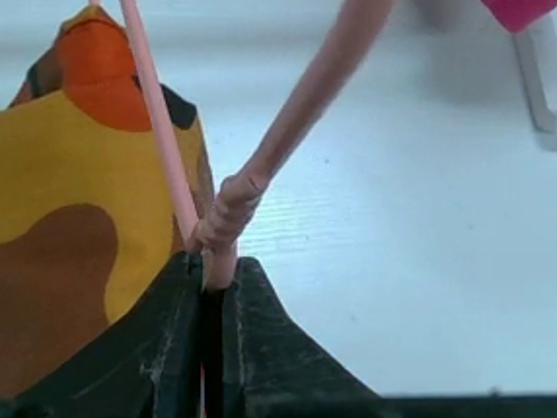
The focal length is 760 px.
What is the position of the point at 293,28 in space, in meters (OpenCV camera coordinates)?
(0.011, -0.145, 0.607)

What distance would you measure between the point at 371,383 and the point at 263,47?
0.868ft

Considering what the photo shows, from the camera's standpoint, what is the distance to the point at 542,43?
673 millimetres

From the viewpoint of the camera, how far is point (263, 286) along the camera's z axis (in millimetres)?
122

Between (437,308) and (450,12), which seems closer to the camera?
(437,308)

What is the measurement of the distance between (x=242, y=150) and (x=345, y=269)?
114 millimetres

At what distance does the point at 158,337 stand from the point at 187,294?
0.065ft

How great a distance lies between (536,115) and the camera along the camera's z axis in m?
0.66

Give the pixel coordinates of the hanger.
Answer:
(143, 59)

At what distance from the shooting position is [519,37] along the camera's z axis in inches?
26.61

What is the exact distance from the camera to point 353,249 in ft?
1.84

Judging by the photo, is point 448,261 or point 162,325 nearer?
point 162,325

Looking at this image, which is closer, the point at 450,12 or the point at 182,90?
the point at 182,90

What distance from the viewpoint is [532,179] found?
2.089 feet

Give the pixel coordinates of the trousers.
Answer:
[34,238]

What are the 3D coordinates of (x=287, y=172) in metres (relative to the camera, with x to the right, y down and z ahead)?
(0.006, -0.027, 0.561)

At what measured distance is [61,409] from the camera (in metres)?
0.07

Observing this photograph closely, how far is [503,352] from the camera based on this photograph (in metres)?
0.57

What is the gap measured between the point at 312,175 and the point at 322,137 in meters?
0.04
